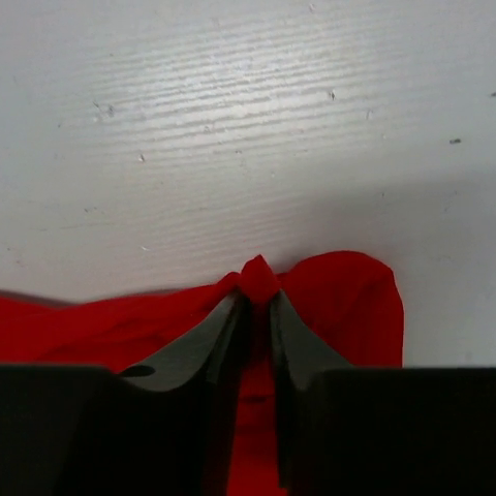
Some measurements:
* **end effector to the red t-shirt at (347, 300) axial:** 1.0 cm
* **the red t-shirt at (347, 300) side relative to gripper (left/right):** right
